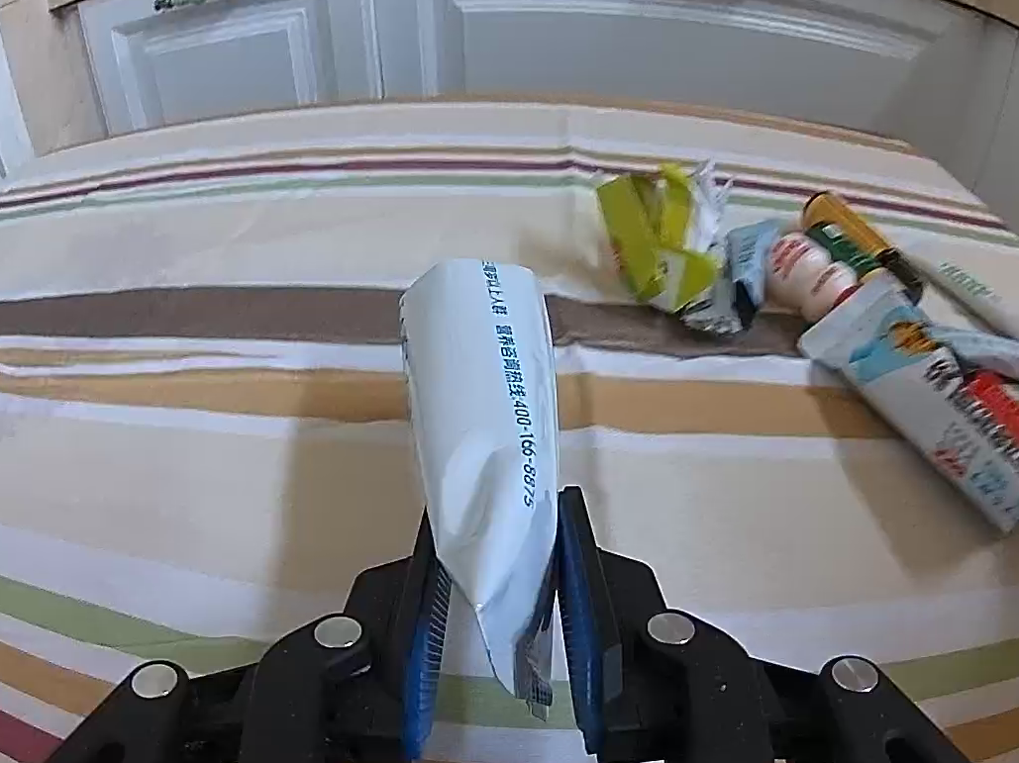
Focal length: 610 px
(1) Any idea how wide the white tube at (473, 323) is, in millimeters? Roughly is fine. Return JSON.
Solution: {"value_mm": 24}
